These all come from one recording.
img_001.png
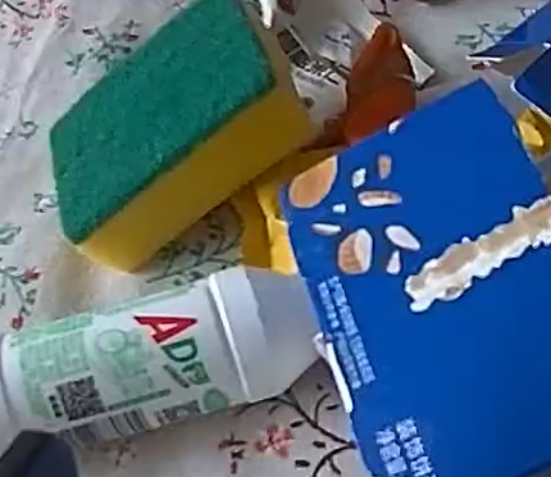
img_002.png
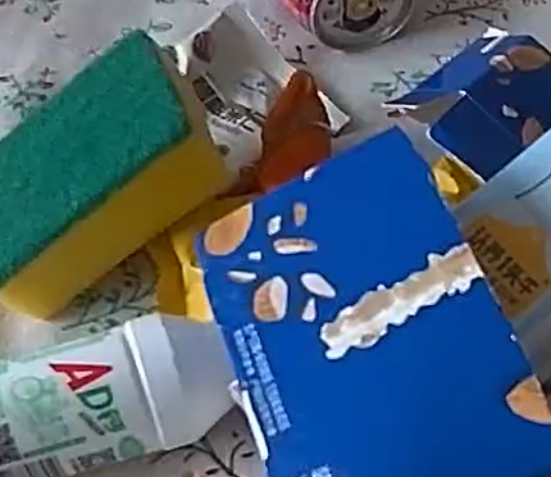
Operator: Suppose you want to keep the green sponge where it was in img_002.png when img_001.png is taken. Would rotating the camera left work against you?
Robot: yes
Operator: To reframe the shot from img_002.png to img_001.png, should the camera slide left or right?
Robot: left
